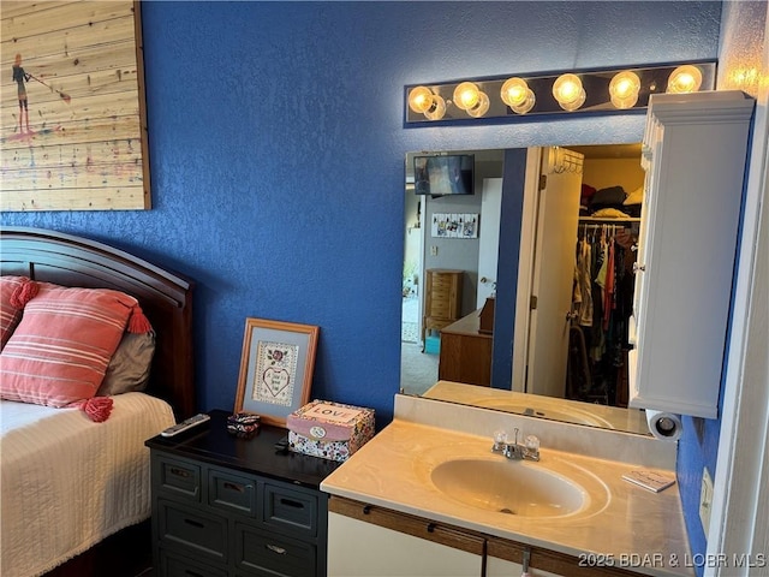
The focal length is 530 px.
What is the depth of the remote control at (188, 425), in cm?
202.7
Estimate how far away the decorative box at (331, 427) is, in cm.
180.1
